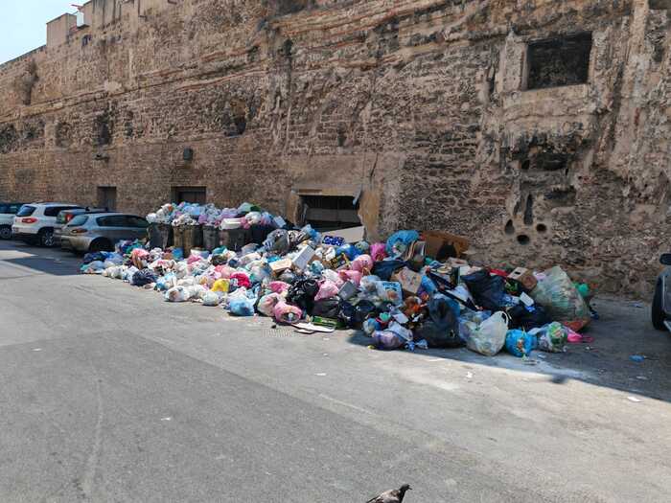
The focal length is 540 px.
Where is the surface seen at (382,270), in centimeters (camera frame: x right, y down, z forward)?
(74, 30, 846)

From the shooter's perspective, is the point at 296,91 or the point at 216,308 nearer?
the point at 216,308

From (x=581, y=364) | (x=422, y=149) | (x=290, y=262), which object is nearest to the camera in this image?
(x=581, y=364)

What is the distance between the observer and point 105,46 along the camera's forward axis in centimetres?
2161

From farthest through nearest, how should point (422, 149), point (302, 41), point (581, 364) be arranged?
point (302, 41), point (422, 149), point (581, 364)

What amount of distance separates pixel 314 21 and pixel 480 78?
5.12 m

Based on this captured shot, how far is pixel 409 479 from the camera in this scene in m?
3.20

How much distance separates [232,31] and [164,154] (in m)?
4.98

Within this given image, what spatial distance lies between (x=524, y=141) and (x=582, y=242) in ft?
6.79

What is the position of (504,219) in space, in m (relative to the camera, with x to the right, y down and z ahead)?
(3.19, -0.60, 10.16)

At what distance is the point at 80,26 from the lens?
22.7 meters

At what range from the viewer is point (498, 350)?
641cm

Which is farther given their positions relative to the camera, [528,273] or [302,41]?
[302,41]

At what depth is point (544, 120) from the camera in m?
9.48

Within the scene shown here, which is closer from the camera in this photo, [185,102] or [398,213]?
[398,213]

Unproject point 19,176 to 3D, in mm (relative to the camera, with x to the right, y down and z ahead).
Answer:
(-16704, -3954, 28516)

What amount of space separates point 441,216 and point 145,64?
1363cm

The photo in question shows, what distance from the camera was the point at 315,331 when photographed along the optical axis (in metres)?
7.32

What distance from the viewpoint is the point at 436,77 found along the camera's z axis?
440 inches

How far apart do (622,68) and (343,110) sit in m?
6.20

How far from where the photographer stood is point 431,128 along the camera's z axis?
1124 cm

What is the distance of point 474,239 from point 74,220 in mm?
10885

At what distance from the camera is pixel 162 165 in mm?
18781
